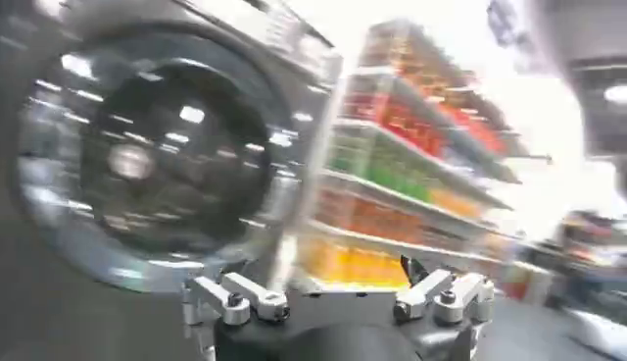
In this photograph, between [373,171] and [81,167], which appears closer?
[81,167]

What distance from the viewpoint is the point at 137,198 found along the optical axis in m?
0.67

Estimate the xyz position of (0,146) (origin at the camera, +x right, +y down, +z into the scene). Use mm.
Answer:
(-522, -66, 530)

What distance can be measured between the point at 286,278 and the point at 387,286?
81.5 cm

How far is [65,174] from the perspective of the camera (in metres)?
0.58

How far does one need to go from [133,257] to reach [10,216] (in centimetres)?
21.2

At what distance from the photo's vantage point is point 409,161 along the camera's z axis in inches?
88.95

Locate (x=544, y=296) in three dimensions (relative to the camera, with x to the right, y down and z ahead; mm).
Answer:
(3597, 1737, 5089)

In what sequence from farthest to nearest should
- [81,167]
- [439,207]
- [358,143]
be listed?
[439,207]
[358,143]
[81,167]

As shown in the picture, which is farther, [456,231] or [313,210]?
[456,231]

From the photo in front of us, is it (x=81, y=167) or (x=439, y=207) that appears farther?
(x=439, y=207)

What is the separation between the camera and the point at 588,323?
3246mm

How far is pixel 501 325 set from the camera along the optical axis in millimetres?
2893

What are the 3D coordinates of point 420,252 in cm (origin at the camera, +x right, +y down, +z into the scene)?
(85.5, 54.2, 267.9)

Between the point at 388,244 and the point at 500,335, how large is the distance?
1221 millimetres

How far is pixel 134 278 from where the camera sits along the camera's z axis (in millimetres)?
681

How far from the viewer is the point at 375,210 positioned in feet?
7.05

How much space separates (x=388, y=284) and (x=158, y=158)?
2.05m

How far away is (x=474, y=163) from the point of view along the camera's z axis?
10.497 ft

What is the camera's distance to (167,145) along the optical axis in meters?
0.70

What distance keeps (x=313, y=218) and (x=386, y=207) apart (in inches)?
20.58

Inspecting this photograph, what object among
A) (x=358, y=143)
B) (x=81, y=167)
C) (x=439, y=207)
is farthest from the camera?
(x=439, y=207)

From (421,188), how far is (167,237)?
2032 millimetres
